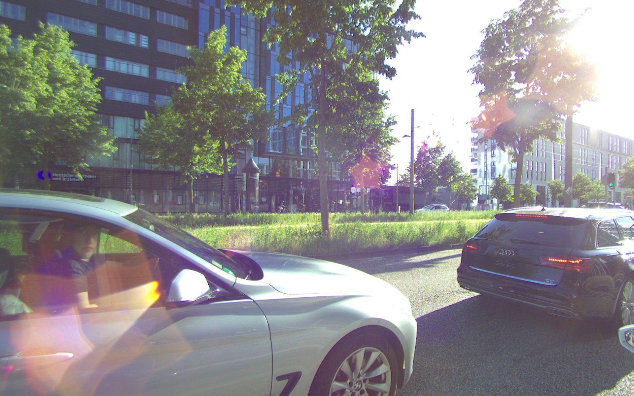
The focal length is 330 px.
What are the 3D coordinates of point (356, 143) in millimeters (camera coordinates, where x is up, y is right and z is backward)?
(3760, 2557, -22225)

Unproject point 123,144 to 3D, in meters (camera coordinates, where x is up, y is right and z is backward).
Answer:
(6.35, -22.96, -38.12)

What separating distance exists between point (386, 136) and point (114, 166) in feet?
104

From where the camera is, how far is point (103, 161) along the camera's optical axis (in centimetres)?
3715

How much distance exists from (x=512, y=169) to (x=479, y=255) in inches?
486

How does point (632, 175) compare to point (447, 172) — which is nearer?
point (447, 172)

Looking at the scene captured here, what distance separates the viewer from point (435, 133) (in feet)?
144

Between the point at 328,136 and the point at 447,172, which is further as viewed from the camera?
the point at 447,172

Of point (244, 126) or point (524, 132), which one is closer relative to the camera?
point (524, 132)

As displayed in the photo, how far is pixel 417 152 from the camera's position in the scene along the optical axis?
142 feet

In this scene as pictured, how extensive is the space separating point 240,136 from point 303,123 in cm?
1109

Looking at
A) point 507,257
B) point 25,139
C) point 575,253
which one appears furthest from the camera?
point 25,139

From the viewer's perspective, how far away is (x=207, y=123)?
1767 cm

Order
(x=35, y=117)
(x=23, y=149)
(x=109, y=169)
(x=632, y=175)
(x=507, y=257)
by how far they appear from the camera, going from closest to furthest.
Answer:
(x=507, y=257) < (x=35, y=117) < (x=23, y=149) < (x=109, y=169) < (x=632, y=175)

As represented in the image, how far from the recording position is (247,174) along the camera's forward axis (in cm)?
2919

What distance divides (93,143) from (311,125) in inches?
1037

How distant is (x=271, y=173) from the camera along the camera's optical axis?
2272 inches

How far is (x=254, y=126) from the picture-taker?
63.1ft

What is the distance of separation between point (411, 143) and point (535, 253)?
24.0 metres

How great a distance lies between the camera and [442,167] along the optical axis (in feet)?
92.0

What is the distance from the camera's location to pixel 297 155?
4923 cm

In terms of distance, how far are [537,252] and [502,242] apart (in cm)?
39

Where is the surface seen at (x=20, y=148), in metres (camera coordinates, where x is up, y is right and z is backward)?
(3.40, -20.15, -21.94)
